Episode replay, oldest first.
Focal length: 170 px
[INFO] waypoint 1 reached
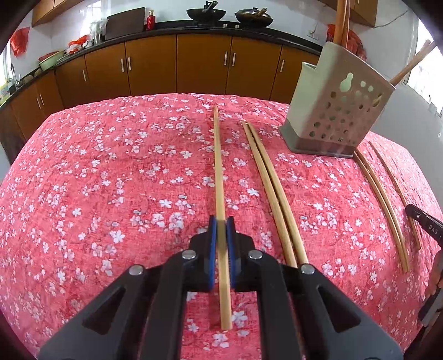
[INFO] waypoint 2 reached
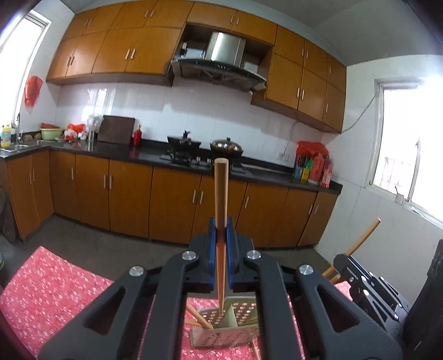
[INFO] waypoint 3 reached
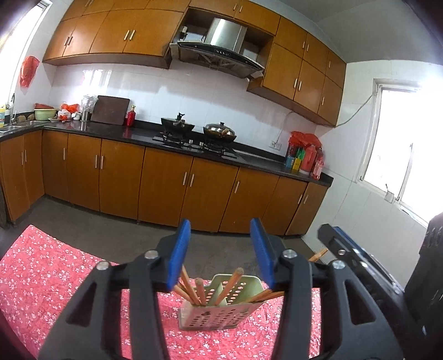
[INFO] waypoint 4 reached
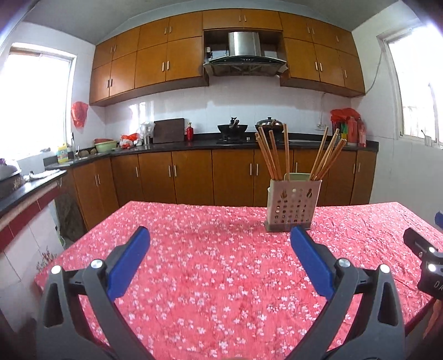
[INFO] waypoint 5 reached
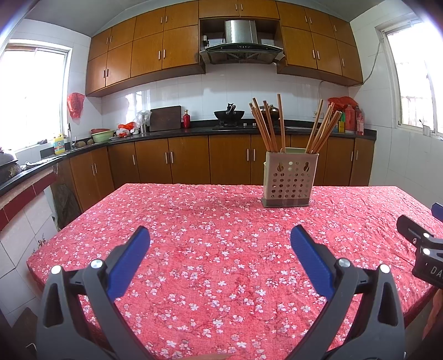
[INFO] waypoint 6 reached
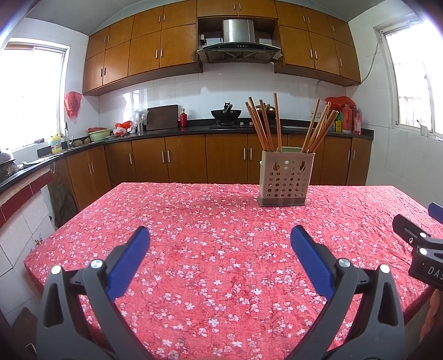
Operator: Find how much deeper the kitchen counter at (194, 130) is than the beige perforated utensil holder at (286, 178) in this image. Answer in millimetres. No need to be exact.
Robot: 1126
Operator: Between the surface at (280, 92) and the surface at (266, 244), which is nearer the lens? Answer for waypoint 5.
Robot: surface at (266, 244)
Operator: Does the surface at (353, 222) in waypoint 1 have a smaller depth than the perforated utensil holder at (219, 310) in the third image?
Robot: yep
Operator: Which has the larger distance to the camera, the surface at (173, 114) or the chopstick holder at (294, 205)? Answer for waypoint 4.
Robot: surface at (173, 114)
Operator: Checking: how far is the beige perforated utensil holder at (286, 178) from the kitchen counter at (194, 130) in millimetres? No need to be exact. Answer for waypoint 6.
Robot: 1284
